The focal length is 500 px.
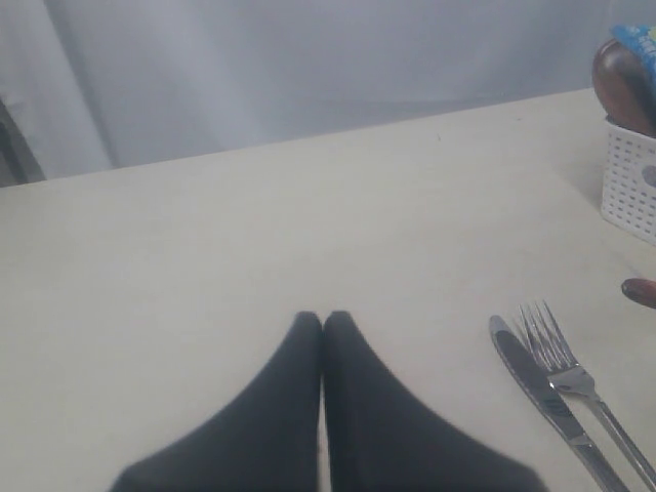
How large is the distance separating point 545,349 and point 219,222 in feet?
1.084

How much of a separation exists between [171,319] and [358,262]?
6.38 inches

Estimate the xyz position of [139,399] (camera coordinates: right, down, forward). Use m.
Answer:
(-0.128, 0.121, 0.350)

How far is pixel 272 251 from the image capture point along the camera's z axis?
1.543 ft

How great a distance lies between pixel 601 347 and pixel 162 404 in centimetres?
29.3

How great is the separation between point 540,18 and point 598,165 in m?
0.371

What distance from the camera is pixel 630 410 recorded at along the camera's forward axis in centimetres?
29.3

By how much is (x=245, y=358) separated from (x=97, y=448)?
10.6cm

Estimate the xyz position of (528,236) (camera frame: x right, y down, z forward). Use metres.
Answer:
(0.176, 0.011, 0.442)

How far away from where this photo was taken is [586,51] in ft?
2.719

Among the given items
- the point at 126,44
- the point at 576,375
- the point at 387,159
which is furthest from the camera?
the point at 126,44

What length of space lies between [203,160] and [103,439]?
0.401m

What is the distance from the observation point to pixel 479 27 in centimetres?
78.8

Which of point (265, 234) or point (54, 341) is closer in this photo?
point (54, 341)

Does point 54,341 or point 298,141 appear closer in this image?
point 54,341

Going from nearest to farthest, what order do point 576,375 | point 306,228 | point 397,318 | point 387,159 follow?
point 576,375
point 397,318
point 306,228
point 387,159

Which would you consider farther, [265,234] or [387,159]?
[387,159]

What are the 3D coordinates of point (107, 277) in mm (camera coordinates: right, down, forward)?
(-204, 50, 473)

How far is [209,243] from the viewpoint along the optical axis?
496 mm

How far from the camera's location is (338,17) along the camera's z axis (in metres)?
0.747

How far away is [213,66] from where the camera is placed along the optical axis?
74.9 centimetres

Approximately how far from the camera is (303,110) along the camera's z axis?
2.674 feet

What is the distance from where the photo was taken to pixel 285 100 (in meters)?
0.799
